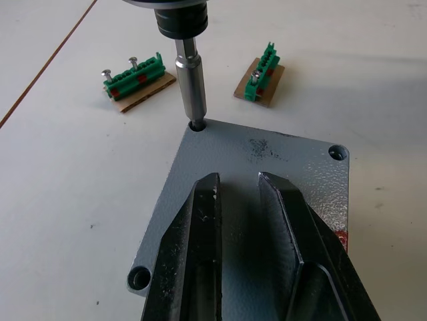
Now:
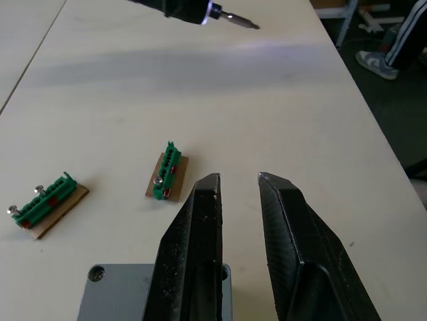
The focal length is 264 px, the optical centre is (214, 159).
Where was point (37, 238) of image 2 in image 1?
[122, 111]
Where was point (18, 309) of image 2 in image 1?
[99, 167]
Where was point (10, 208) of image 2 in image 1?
[104, 71]
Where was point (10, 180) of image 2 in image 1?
[101, 56]
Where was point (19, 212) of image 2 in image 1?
[111, 80]
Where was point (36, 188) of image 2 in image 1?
[130, 59]
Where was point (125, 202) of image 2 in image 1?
[211, 97]
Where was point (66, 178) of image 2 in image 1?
[157, 59]
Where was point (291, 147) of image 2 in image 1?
[406, 79]
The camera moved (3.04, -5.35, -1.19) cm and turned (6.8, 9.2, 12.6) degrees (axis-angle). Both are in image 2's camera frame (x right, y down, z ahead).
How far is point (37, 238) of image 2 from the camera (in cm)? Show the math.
Match in image 1: (122, 111)
Lens distortion: small
Corrected for the turn = (122, 111) rotated by (-6.8, -9.2, -12.6) degrees = (67, 168)
Parallax in y = 168 - 238 = -70 px
Pixels from centre = 168 - 159 = 9 px
Depth = (focal length * move down - pixels from centre * move ahead) / parallax = (264 * (-5.35) - 9 * (-1.19)) / (-70) = (-1412.4 - (-10.71)) / (-70) = -1401.69 / (-70) = 20.0 cm
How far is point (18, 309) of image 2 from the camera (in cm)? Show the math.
Match in image 1: (99, 167)
Lens distortion: small
Corrected for the turn = (99, 167) rotated by (-6.8, -9.2, -12.6) degrees = (51, 233)
Parallax in y = 233 - 309 = -76 px
Pixels from centre = 233 - 159 = 74 px
Depth = (focal length * move down - pixels from centre * move ahead) / parallax = (264 * (-5.35) - 74 * (-1.19)) / (-76) = (-1412.4 - (-88.06)) / (-76) = -1324.34 / (-76) = 17.4 cm
